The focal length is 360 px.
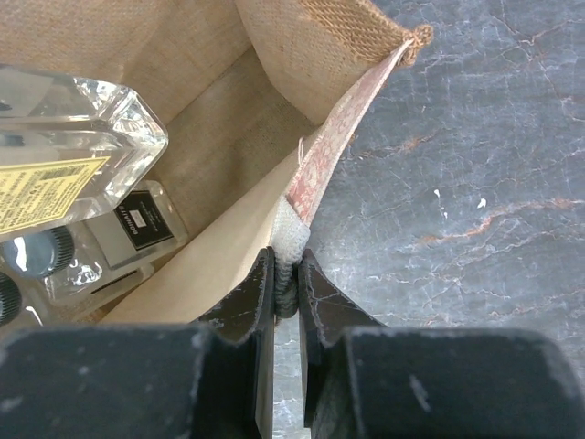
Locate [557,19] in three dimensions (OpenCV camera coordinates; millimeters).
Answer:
(257, -195, 344)

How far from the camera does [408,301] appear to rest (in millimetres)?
377

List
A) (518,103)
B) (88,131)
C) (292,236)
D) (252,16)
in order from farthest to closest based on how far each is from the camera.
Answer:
(518,103)
(252,16)
(88,131)
(292,236)

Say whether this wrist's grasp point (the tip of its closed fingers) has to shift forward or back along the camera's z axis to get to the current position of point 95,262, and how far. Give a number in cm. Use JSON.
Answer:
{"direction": "forward", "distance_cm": 7.3}

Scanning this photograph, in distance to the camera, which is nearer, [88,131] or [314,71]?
[88,131]

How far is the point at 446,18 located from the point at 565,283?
29.6 centimetres

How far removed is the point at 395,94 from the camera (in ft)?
1.173

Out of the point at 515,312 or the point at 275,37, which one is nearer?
the point at 275,37

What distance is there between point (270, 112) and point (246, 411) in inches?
13.08

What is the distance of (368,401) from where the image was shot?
1.22 inches

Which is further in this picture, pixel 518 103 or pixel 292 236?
pixel 518 103

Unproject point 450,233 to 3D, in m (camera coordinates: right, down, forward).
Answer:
(0.163, 0.013, 0.368)

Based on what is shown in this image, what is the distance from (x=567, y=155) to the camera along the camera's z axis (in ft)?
1.167

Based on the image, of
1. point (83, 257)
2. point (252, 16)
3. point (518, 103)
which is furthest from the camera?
point (518, 103)

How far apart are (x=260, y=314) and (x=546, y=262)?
1.288 feet

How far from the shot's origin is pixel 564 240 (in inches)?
14.32

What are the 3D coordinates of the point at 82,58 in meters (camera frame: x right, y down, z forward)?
(-0.115, -0.089, 0.193)

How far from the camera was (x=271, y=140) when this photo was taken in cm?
36.4

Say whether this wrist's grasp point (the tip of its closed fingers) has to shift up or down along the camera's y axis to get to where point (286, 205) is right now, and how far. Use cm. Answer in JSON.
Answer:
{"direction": "up", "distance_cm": 2.3}

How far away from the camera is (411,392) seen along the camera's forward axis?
0.031m

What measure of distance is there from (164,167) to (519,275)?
388mm

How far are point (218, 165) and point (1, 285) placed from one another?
0.690 feet

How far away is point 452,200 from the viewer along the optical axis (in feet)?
1.198

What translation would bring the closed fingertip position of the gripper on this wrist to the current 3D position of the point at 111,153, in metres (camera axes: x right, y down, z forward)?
(-0.088, -0.050, 0.025)

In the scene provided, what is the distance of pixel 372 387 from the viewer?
0.031 metres

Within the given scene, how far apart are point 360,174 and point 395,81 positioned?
0.098 metres

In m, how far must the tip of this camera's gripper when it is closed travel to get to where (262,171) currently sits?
0.231
